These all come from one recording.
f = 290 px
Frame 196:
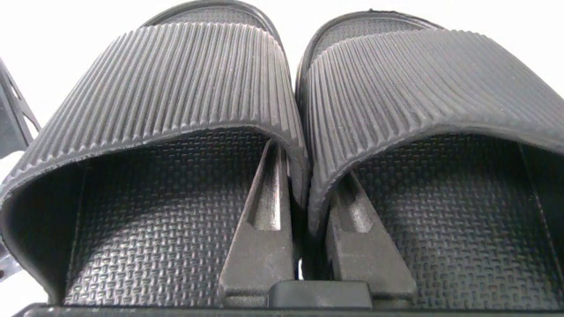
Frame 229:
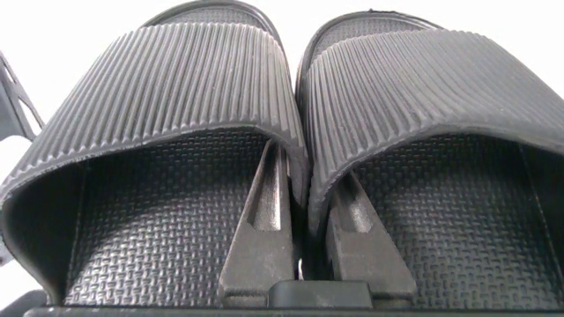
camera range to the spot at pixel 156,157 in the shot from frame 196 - 4 in
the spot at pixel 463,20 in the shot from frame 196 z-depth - 11 in
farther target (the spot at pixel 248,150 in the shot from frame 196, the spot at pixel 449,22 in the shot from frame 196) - The spot at pixel 449,22 in the shot from frame 196
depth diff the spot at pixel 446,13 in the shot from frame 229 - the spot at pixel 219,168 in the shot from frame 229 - 6 in
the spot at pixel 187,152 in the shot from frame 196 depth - 5 in
